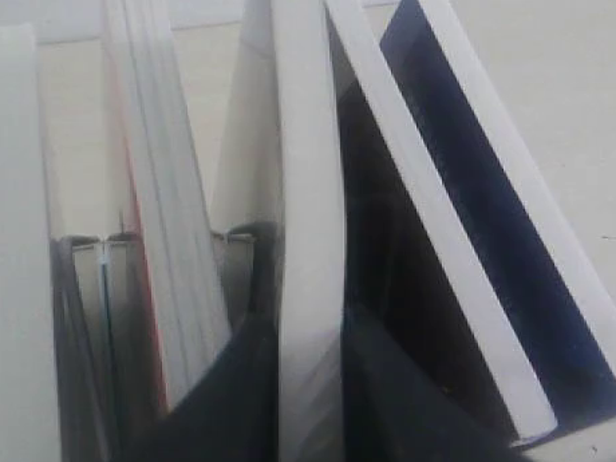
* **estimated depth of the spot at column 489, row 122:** 19.8 cm
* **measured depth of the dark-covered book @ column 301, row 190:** 11.5 cm
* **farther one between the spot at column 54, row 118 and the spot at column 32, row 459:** the spot at column 54, row 118
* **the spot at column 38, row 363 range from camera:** 13.5 cm
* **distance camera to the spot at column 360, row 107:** 19.5 cm
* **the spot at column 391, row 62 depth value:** 24.5 cm
